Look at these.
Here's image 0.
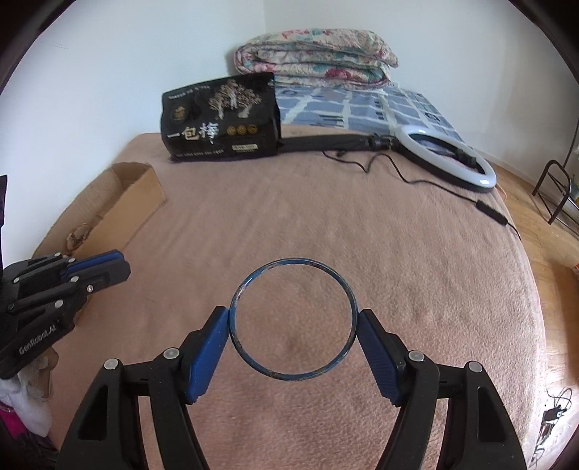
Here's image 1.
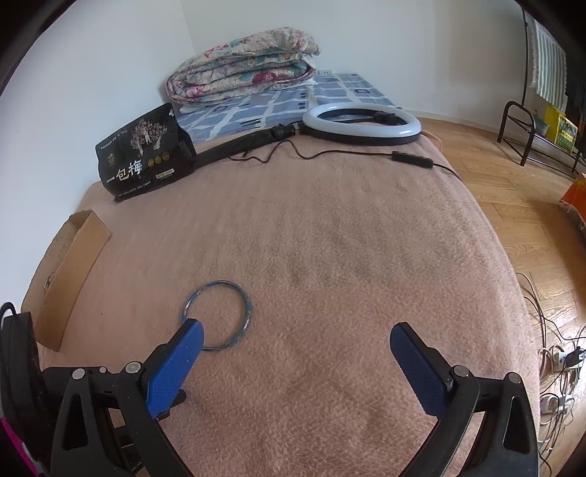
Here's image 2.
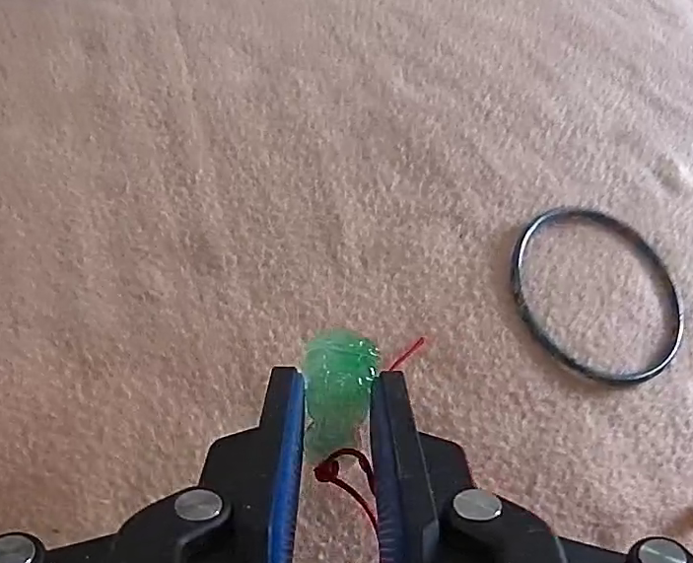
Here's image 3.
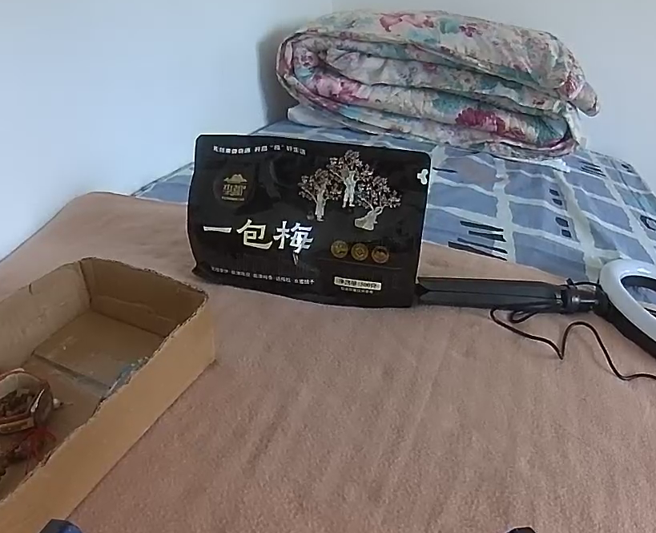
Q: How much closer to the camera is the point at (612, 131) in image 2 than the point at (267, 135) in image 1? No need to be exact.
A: 14 cm
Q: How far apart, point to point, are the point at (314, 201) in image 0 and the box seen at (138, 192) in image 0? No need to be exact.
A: about 24 cm
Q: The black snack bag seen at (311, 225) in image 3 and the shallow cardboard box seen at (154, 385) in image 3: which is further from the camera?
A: the black snack bag
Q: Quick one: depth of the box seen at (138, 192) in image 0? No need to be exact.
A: about 25 cm
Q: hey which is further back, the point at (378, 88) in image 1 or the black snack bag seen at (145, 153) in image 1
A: the point at (378, 88) in image 1
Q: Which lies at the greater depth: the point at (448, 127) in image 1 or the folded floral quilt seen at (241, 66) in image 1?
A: the point at (448, 127) in image 1
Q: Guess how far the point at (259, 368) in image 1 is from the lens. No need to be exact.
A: about 16 cm
